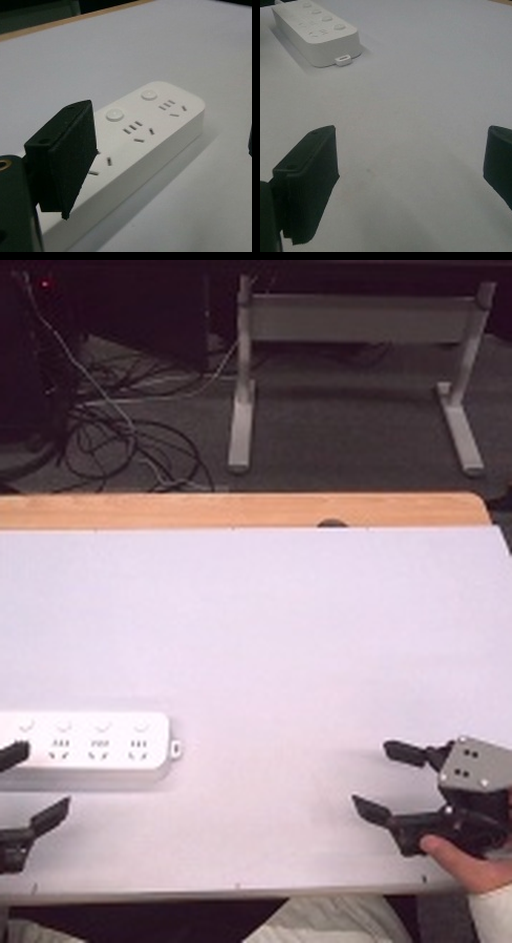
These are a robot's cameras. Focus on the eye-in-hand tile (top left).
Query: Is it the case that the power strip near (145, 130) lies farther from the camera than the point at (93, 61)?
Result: no
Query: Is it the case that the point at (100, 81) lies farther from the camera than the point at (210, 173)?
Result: yes
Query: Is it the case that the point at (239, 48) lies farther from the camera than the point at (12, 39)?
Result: no
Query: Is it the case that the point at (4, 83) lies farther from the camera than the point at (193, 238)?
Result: yes
